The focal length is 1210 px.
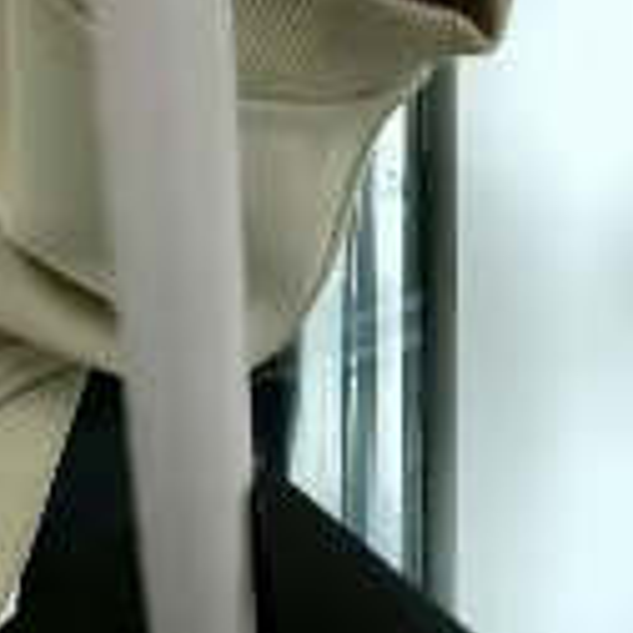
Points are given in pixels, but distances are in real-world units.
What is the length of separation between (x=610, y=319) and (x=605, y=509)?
50mm

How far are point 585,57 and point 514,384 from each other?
3.68 inches

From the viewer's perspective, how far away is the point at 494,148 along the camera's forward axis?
1.062ft

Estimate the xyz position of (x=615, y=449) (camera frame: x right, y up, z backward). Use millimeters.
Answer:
(77, -35, -322)

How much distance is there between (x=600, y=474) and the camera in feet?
1.046

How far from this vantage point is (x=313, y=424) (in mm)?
293

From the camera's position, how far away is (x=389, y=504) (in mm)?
297

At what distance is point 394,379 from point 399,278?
26mm

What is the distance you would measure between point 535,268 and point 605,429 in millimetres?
46

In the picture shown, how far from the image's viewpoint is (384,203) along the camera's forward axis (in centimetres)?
31.0

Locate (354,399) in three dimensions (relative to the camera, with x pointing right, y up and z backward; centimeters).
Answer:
(0.9, -2.0, -29.8)

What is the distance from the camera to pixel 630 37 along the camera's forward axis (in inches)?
13.51

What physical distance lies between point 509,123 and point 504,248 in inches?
1.35

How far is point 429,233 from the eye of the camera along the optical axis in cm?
31.3

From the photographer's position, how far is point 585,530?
1.032 ft

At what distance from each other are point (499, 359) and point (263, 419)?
0.066 meters

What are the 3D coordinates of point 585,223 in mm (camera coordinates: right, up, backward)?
(71, 25, -329)

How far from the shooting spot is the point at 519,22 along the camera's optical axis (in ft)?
1.091
